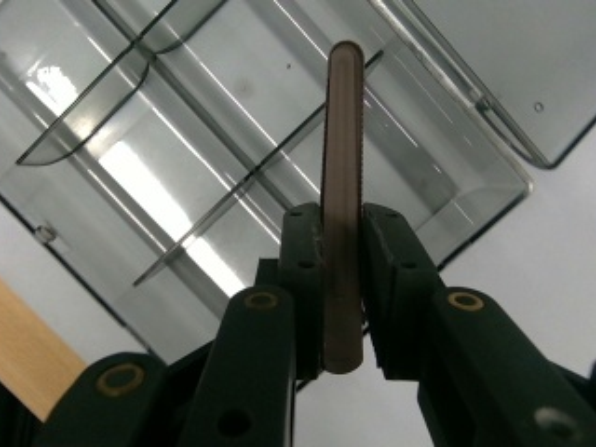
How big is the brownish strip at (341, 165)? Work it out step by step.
Real size ≈ 7.0 cm
Opposite edges: (341, 43), (341, 373)
Size in the image = 373 - 43 = 330 px
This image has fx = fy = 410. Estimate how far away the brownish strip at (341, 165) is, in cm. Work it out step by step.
Depth = focal length * real size / size in the image = 410 * 7.0 / 330 = 8.7 cm
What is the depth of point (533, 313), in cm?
16.9
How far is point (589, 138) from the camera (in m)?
0.159
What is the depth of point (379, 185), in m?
0.163
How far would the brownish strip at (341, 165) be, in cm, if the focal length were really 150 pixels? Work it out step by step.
Depth = focal length * real size / size in the image = 150 * 7.0 / 330 = 3.2 cm
